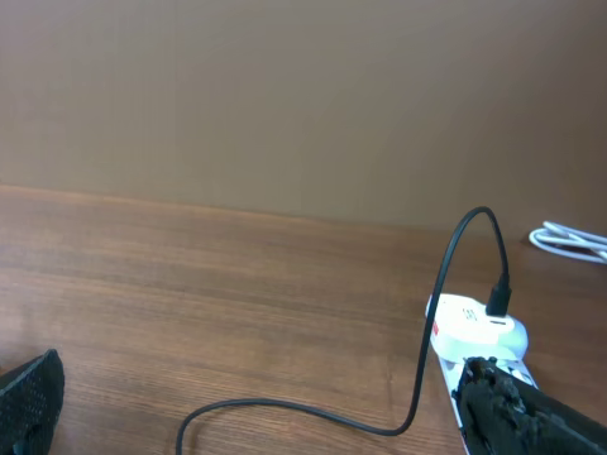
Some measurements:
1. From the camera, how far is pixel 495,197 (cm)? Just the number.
63
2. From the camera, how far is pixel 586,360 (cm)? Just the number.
42
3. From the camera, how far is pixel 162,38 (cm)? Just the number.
55
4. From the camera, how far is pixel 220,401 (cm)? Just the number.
31
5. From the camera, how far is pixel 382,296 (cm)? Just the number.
47
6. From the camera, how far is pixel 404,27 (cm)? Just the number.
54
